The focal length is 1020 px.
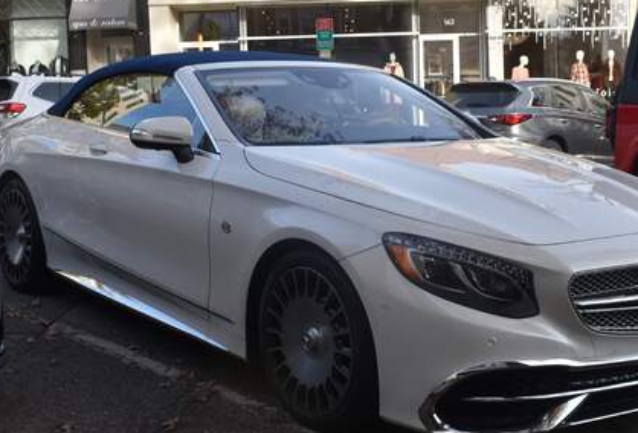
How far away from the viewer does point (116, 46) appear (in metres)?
24.6

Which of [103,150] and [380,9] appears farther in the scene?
[380,9]

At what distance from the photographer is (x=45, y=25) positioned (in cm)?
2471

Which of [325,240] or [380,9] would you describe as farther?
[380,9]

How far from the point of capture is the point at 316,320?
415cm

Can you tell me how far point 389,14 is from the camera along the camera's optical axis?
79.3ft

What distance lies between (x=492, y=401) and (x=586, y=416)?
0.36 metres

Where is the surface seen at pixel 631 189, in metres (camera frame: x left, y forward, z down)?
(-1.40, 4.52, -0.12)

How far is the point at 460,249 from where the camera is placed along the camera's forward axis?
370 cm

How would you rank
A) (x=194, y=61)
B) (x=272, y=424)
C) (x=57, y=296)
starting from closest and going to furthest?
(x=272, y=424) → (x=194, y=61) → (x=57, y=296)

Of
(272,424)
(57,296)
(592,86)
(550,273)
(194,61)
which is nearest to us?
(550,273)

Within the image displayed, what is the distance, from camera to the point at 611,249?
12.5ft

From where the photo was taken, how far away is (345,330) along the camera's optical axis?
4.00m

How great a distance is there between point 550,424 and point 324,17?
69.4 feet

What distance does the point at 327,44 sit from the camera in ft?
71.0

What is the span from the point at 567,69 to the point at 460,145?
19546 millimetres

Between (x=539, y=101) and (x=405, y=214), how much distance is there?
35.9ft

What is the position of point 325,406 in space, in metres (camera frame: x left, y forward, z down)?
(-0.03, 4.17, 0.77)

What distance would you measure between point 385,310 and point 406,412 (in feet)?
1.27

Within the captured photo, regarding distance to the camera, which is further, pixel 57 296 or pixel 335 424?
pixel 57 296

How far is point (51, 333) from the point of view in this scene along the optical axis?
19.5ft

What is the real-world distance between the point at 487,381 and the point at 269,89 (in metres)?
2.17

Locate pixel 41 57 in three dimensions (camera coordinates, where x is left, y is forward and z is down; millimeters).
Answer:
(6662, 24894, -3843)
